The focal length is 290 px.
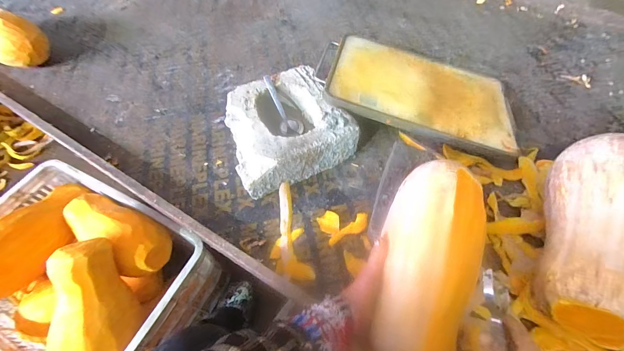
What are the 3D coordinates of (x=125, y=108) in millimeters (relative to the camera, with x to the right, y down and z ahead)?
(-510, -182, 796)

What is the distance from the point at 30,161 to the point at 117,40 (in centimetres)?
59.6

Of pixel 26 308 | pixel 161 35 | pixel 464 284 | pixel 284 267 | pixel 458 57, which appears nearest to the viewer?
pixel 464 284

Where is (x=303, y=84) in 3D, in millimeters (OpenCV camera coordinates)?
(-20, -208, 669)

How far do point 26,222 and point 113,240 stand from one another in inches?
10.17

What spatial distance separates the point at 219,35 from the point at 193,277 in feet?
2.473

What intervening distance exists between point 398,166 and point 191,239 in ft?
1.515

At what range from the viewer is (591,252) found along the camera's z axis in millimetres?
430

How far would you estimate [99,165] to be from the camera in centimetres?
65.9

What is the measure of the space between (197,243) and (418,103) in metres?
0.581

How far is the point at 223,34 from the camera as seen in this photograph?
966 mm

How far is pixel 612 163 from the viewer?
468 millimetres

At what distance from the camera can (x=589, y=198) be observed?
1.538 feet

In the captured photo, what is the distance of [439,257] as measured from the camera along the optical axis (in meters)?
0.389

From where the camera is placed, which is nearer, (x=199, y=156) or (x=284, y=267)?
(x=284, y=267)

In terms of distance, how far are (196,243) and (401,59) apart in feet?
2.228

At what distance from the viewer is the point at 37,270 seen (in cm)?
65.7

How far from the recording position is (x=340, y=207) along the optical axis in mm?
615

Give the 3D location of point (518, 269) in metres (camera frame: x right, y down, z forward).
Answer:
(0.377, 0.171, 0.533)

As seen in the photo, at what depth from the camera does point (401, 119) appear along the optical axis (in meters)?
0.617

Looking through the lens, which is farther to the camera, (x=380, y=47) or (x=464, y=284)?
(x=380, y=47)

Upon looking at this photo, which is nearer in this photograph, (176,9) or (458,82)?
(458,82)

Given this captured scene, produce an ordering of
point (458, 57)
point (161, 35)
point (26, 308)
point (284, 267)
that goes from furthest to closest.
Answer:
point (161, 35)
point (458, 57)
point (26, 308)
point (284, 267)
